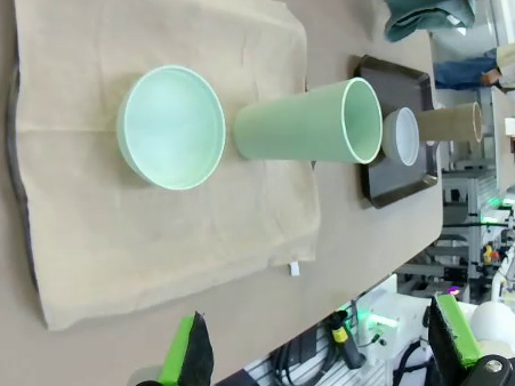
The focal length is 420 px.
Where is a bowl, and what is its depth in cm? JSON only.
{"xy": [170, 122], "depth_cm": 40.5}
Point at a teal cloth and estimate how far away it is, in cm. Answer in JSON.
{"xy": [419, 6], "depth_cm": 74.1}
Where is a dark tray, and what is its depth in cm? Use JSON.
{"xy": [388, 181], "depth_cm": 84.2}
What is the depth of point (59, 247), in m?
0.309
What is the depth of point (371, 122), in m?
0.454
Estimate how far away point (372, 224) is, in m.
0.789
